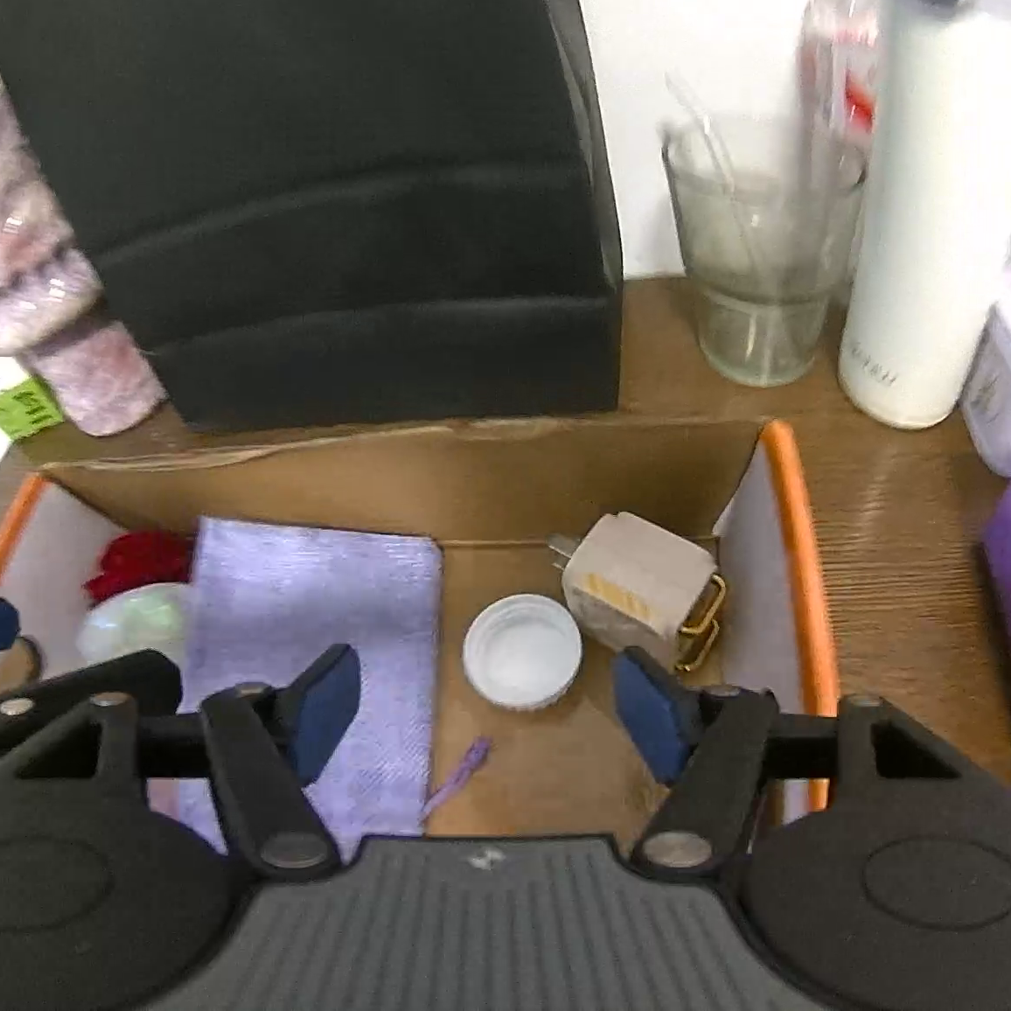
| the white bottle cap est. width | 4.1 centimetres |
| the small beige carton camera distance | 19.3 centimetres |
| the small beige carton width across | 5.1 centimetres |
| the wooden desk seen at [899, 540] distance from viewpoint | 21.9 centimetres |
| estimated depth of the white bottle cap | 21.6 centimetres |
